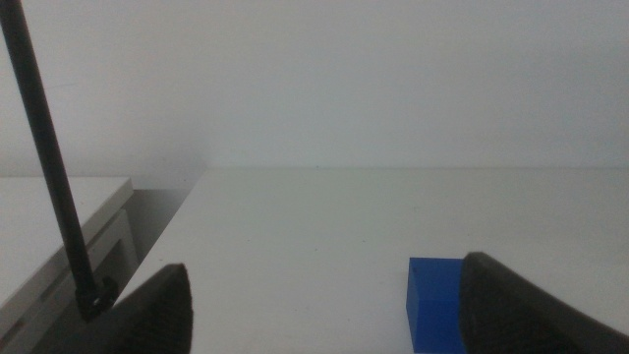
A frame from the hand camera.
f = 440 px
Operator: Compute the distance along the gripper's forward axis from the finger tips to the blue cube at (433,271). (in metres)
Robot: Approx. 0.182 m.
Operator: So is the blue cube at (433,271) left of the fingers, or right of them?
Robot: Right.
